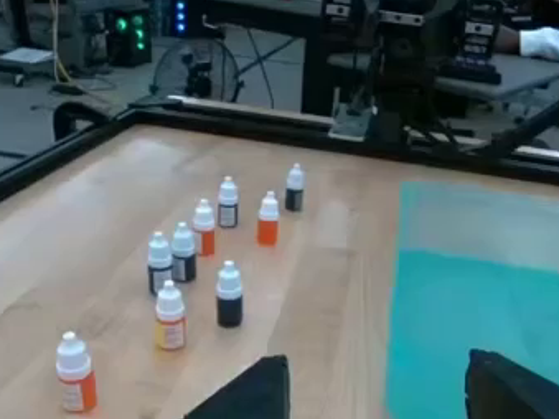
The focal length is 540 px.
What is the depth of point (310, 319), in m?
0.404
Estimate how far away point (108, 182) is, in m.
0.585
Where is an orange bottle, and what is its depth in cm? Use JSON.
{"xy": [76, 375], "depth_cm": 29.7}
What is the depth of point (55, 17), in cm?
381.5
